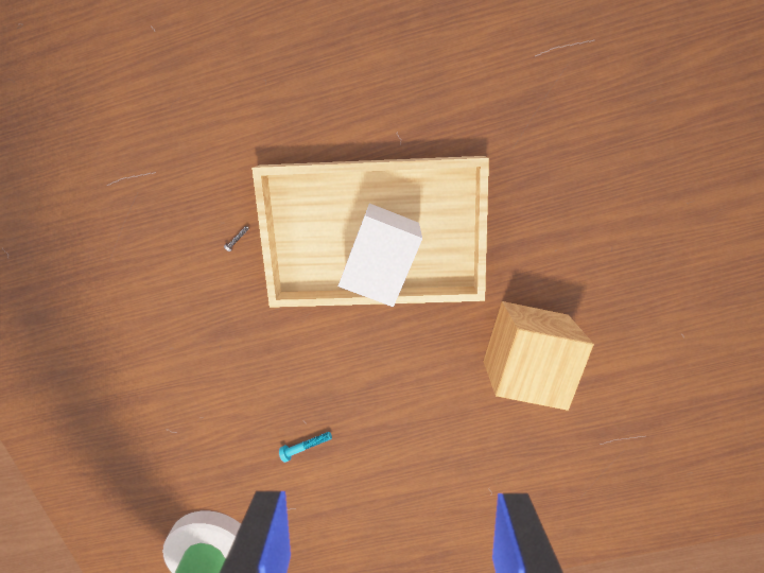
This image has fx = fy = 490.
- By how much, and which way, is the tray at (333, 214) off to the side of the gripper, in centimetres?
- Approximately 4.8 cm left.
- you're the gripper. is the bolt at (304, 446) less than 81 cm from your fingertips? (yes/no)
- yes
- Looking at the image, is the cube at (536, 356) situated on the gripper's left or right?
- Right!
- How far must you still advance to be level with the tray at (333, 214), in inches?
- Approx. 11.7 in.
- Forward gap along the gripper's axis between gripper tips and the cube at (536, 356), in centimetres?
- Around 23.8 cm to go.
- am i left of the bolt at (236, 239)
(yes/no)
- no
